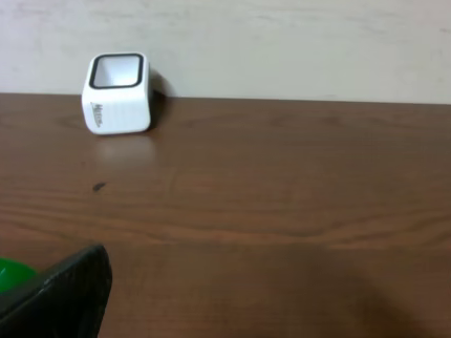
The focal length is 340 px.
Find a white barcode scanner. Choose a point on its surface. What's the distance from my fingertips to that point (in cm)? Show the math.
Where the fingertips would meet: pixel (275, 272), depth ≈ 9.5 cm
White barcode scanner: pixel (116, 87), depth ≈ 47.6 cm
Forward = object depth - fingertip depth = 47.6 - 9.5 = 38.1 cm
Right of the fingertips ≈ -22.3 cm
Down from the fingertips ≈ -11.9 cm
Distance = sqrt(forward^2 + right^2 + down^2) = sqrt(38.1^2 + (-22.3)^2 + (-11.9)^2) = 45.7 cm
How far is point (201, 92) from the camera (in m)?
0.612
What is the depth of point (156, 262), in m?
0.297
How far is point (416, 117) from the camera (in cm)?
56.2
